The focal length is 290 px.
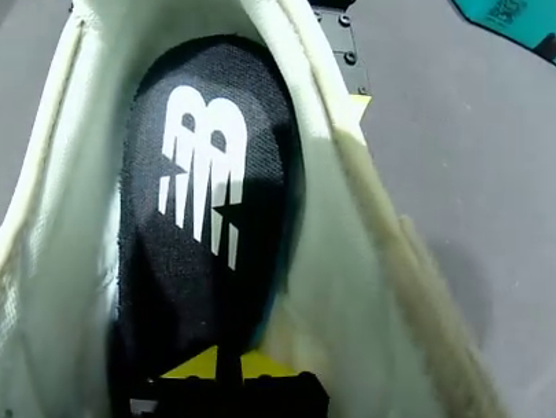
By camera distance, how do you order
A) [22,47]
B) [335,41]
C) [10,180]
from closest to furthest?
[335,41]
[10,180]
[22,47]

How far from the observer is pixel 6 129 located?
0.14 metres

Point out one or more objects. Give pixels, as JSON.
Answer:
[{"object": "black insole", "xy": [210, 189]}, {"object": "cream collar", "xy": [37, 299]}]

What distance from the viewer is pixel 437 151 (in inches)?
6.06

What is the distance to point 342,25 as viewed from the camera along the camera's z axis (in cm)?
11.1

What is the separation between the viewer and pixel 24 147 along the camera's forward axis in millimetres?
137

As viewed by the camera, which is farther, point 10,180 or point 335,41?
point 10,180

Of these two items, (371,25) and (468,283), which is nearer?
(468,283)

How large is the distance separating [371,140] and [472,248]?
0.285 ft

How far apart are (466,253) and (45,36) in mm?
351

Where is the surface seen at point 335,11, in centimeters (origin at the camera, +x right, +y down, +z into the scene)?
(3.1, -9.2, 11.1)

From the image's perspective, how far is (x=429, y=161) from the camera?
152mm

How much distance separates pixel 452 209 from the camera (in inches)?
5.80

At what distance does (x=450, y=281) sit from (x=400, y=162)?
0.231ft

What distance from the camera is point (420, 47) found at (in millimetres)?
173

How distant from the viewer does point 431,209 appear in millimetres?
146

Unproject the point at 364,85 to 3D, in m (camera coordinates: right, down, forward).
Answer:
(0.036, -0.050, 0.107)

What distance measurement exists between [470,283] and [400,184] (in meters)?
0.07
